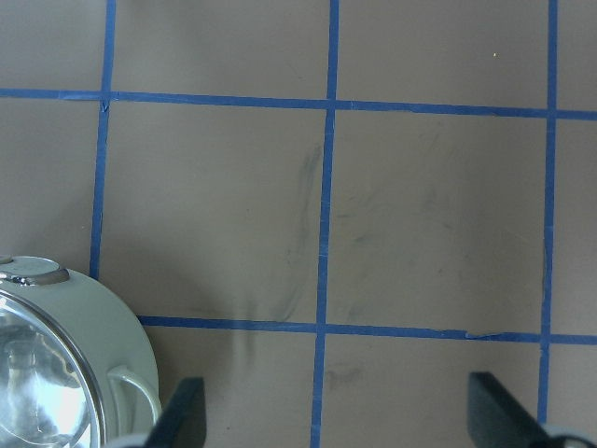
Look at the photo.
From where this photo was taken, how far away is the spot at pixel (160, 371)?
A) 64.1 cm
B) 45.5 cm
B
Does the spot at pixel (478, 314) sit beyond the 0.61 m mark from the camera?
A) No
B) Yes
A
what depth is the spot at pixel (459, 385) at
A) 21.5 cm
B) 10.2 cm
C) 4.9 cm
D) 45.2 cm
D
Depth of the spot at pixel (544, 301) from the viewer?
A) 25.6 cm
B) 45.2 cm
B
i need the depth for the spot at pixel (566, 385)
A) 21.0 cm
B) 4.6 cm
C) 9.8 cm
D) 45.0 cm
D
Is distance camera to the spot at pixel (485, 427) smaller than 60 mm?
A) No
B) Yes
A
